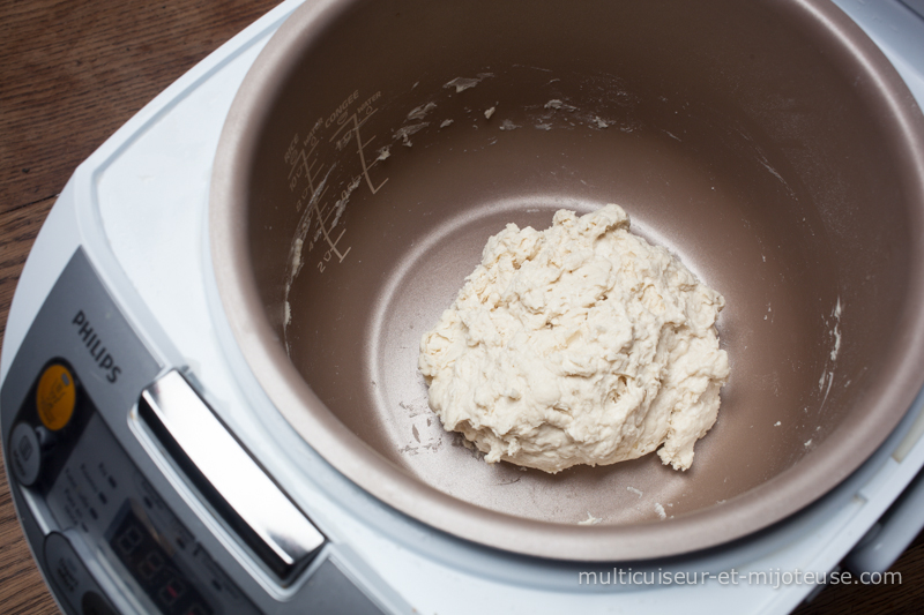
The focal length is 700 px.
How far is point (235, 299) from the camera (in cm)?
20.7
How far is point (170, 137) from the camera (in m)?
0.236
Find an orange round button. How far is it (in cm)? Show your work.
Position in the image: (56, 397)
Edges: (53, 430), (58, 365)
Span in pixels = sqrt((58 - 53)**2 + (430 - 365)**2) = 65 px
Physical span ~ 2.1 cm
Distance from the camera = focal length * physical span / span in pixels = 700 * 2.1 / 65 = 22.6 cm
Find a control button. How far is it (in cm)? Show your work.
Position in the image: (71, 574)
Edges: (46, 537), (96, 612)
Span in pixels = sqrt((96 - 46)**2 + (612 - 537)**2) = 90 px
Physical span ~ 2.8 cm
Distance from the camera = focal length * physical span / span in pixels = 700 * 2.8 / 90 = 21.8 cm
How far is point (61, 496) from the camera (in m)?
0.219
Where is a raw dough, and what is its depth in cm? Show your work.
Position in the image: (578, 347)
Edges: (420, 352), (721, 350)
Span in pixels = sqrt((721 - 420)**2 + (352 - 350)**2) = 301 px
Physical span ~ 12.5 cm
Distance from the camera = focal length * physical span / span in pixels = 700 * 12.5 / 301 = 29.1 cm
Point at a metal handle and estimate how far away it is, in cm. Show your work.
Position in the image: (229, 475)
Edges: (150, 385), (303, 563)
Span in pixels = sqrt((303 - 150)**2 + (563 - 385)**2) = 235 px
Physical span ~ 6.7 cm
Distance from the camera = focal length * physical span / span in pixels = 700 * 6.7 / 235 = 20.0 cm
